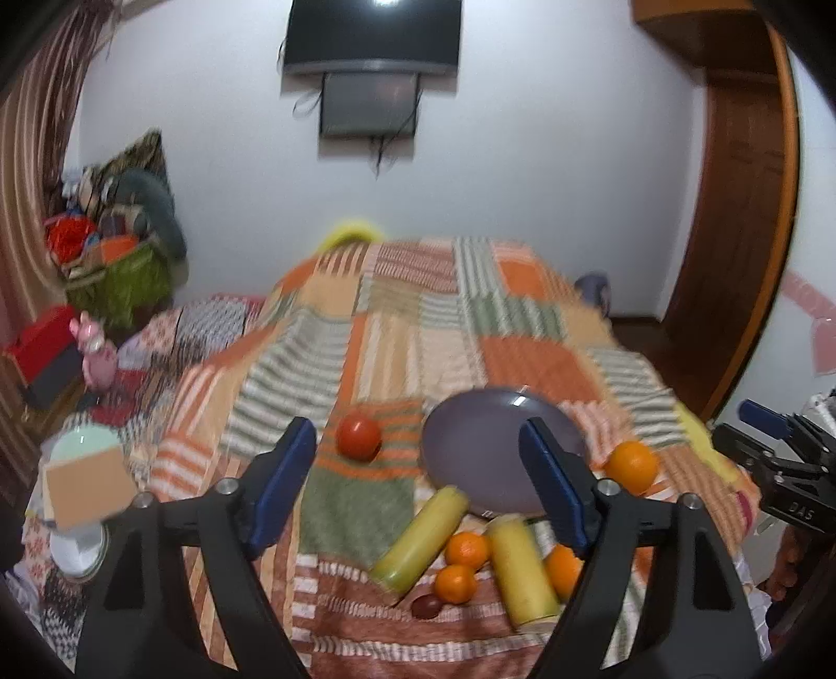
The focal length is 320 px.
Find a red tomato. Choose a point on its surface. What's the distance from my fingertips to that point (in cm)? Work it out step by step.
Where the fingertips would meet: at (418, 420), depth ≈ 13.1 cm
Red tomato: at (358, 436), depth ≈ 31.6 cm
Forward = object depth - fingertip depth = 31.6 - 13.1 = 18.5 cm
Right of the fingertips ≈ -6.2 cm
Down from the fingertips ≈ 6.8 cm
Straight-line distance = sqrt(forward^2 + right^2 + down^2) = sqrt(18.5^2 + (-6.2)^2 + 6.8^2) = 20.7 cm
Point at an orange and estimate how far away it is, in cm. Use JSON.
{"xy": [631, 466], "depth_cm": 26.0}
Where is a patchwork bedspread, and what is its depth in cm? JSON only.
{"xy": [397, 324], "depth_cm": 52.8}
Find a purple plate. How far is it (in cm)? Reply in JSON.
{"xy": [486, 449], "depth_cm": 33.9}
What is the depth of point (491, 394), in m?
0.404
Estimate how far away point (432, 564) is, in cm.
21.8
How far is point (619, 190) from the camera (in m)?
1.397
